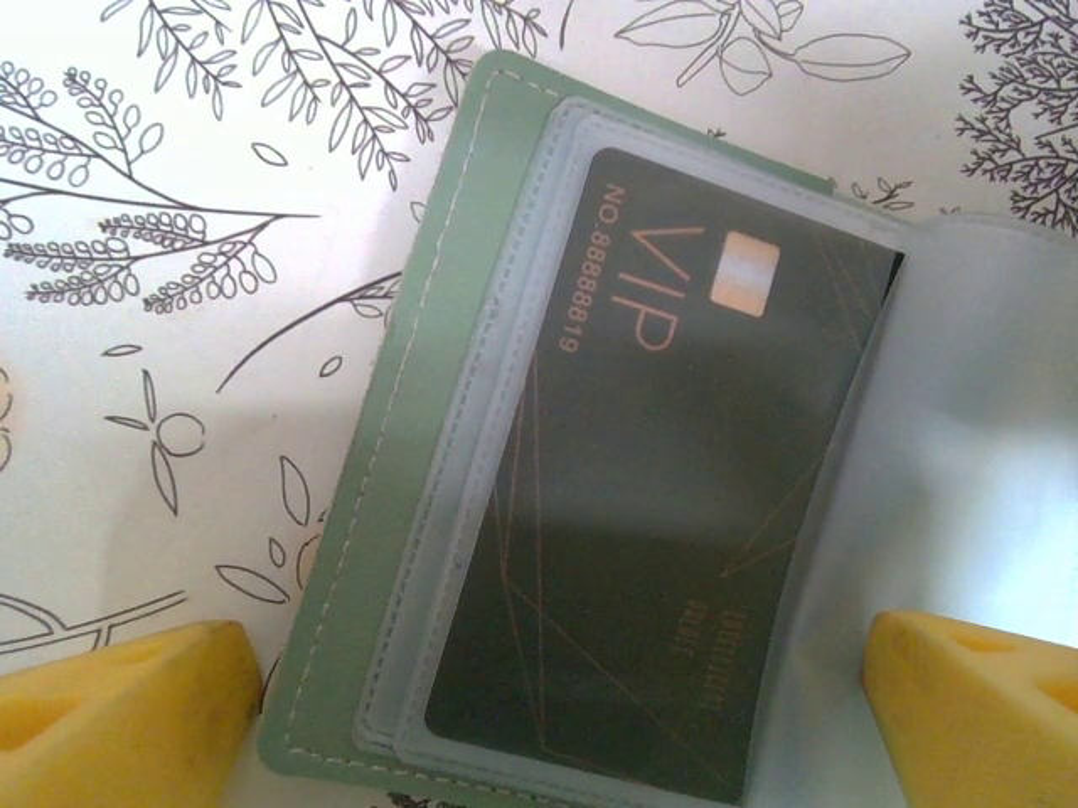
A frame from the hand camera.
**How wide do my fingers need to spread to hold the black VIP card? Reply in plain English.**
About 0.045 meters, judging by the image.

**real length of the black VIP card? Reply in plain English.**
Roughly 0.088 meters.

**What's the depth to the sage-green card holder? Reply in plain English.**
Estimated at 0.097 meters.

